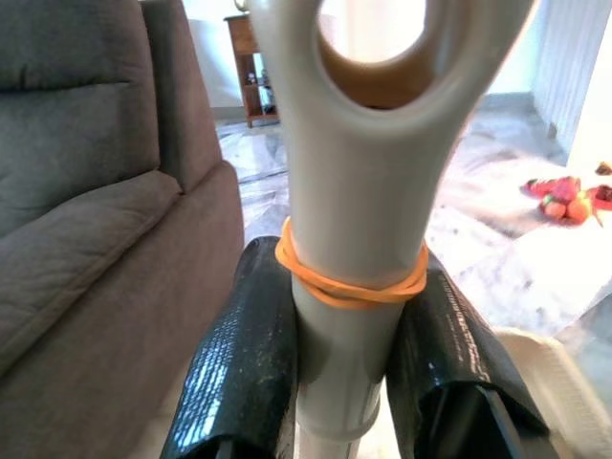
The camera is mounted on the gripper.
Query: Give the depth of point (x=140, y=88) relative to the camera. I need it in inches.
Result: 30.3
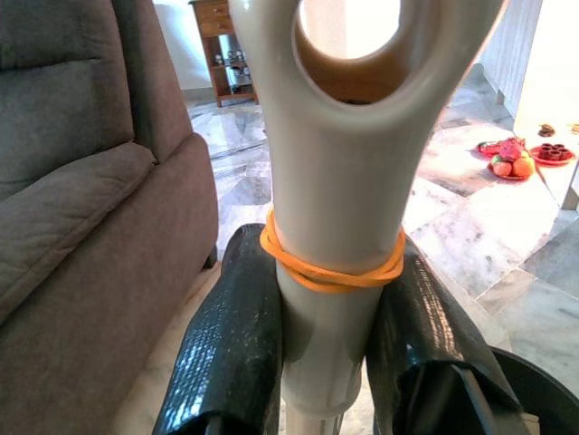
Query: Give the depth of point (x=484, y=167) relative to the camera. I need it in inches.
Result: 57.4
